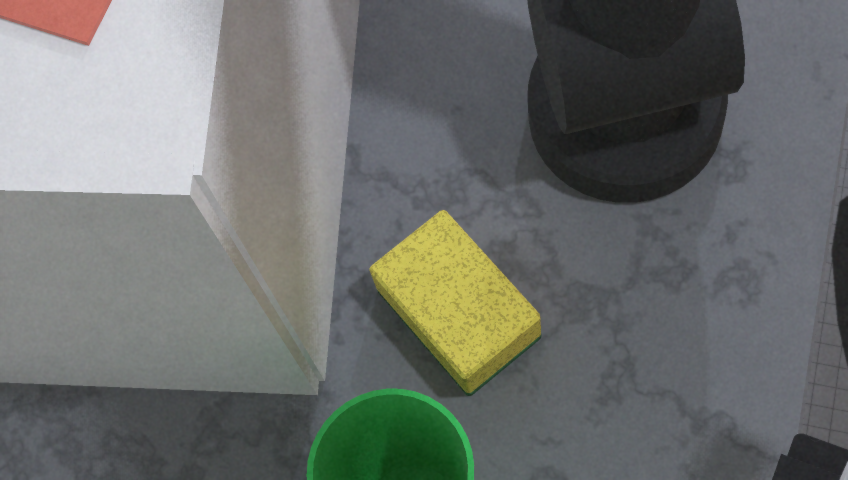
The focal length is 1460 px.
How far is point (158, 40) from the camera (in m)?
0.58
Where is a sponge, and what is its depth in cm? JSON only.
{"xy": [456, 302], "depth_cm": 80.3}
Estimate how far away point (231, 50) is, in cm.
59.7
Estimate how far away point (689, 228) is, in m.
0.85
